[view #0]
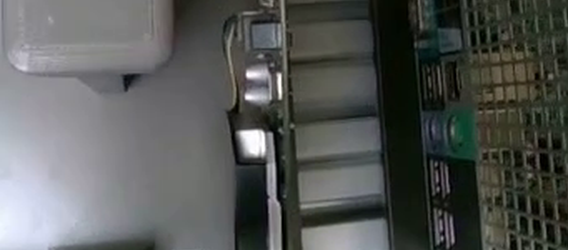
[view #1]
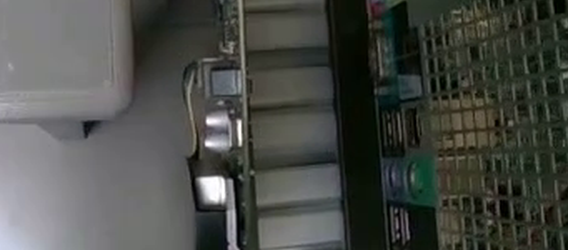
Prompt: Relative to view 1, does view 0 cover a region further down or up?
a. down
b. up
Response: a

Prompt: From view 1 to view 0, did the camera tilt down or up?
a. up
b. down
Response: b

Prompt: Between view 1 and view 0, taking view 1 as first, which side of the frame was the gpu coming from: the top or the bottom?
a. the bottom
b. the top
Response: a

